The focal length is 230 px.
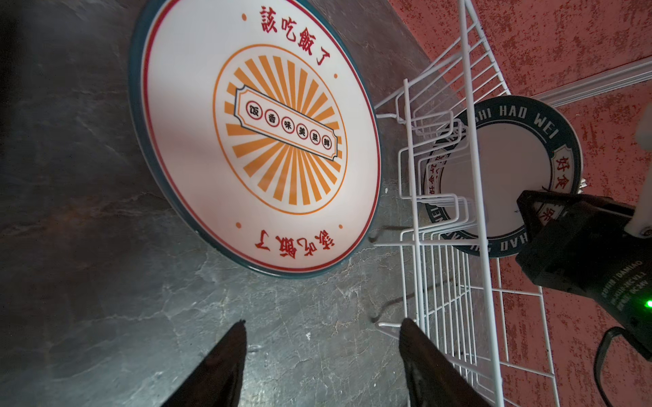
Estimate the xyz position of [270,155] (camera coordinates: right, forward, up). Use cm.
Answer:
(-3.9, 16.6, 3.2)

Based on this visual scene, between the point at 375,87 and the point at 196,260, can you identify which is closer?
the point at 196,260

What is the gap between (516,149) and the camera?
260mm

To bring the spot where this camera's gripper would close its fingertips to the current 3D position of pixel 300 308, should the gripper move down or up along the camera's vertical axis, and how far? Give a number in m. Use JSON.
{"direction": "down", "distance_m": 0.030}

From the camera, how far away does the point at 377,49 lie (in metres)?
0.314

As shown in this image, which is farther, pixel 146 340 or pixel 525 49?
pixel 525 49

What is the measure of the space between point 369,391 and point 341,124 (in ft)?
0.832

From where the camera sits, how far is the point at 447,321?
14.87 inches

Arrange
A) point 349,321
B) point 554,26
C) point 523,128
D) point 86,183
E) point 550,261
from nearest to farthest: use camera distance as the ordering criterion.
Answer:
point 86,183 → point 550,261 → point 349,321 → point 523,128 → point 554,26

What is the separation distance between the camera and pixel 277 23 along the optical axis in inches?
6.94

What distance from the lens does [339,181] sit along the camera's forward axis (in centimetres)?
21.4

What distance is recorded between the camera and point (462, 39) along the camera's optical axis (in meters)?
0.182

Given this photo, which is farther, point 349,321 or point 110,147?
point 349,321

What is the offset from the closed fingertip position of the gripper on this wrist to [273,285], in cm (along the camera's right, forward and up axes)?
(-3.7, 7.8, -0.8)

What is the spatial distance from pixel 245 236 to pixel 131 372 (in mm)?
81

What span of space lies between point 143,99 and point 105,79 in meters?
0.038

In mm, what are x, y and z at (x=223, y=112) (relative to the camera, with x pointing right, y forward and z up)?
(-63, 146, 54)

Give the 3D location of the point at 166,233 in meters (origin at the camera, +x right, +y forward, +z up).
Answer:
(-0.089, 0.129, -0.016)

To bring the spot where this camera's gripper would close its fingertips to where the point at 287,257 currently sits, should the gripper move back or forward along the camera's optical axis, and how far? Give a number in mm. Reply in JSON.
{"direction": "forward", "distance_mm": 57}

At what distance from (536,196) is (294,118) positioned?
0.252 m

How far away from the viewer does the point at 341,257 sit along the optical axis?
0.585 ft

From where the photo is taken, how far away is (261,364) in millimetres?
159

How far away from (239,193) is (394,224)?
0.694ft

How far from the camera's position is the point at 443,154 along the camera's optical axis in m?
0.343

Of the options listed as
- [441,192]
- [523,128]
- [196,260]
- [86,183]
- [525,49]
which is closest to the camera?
[86,183]

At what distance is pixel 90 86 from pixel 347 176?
179 millimetres

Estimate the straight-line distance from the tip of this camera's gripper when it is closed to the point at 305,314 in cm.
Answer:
10.2
